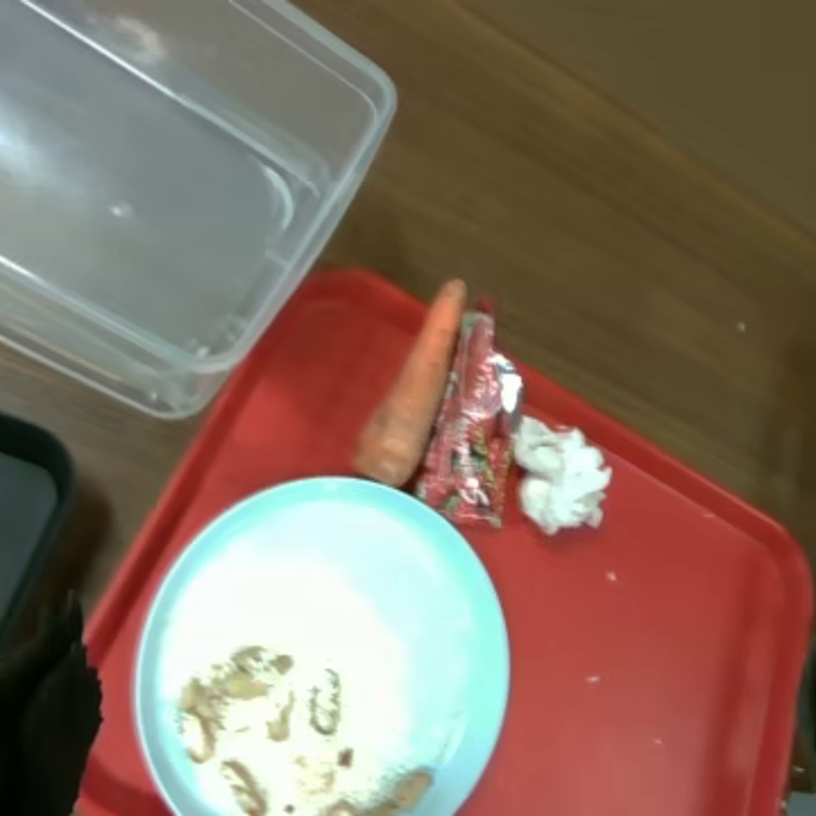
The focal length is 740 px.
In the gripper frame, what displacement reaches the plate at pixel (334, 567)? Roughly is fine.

Left 6 cm, down 17 cm, forward 24 cm.

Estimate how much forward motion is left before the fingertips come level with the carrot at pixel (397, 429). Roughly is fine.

About 27 cm.

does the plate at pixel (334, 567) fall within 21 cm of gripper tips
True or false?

False.

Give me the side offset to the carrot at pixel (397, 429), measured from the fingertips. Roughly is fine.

Left 3 cm.

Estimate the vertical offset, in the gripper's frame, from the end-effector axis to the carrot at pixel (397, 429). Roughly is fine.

Down 11 cm.

